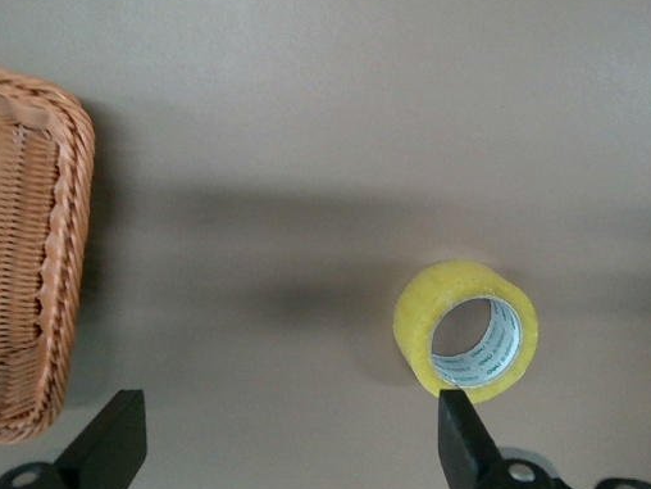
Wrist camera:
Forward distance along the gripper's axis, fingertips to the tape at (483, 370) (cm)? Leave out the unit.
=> 23.8
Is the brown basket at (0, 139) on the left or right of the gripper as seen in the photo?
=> left
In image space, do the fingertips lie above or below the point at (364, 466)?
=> Above
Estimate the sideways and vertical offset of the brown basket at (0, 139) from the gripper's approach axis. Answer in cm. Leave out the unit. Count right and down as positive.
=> (-21.6, -9.7)
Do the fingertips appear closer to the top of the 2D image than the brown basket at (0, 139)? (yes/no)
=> No
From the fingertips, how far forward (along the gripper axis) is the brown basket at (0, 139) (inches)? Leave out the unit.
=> 7.4
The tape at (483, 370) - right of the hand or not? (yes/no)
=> Yes
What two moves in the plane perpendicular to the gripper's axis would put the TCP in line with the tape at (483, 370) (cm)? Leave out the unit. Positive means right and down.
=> (14.1, 8.9)
